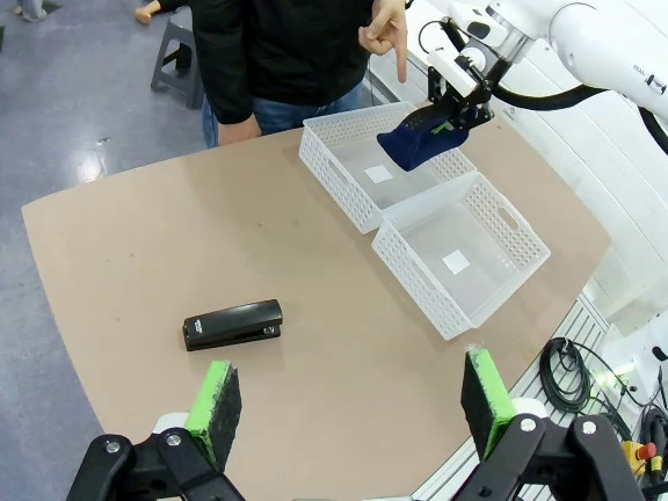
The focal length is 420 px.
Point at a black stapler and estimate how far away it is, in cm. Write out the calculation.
Position in the image: (252, 321)
Edges: (184, 333), (282, 317)
Size in the image = √((282 - 184)² + (333 - 317)²) = 99 px
Physical size ≈ 11.6 cm
Distance = focal length · physical size / size in the image = 420 · 11.6 / 99 = 49.2 cm
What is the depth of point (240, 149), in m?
0.683
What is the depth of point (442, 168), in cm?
82.7
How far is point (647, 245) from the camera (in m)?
1.621
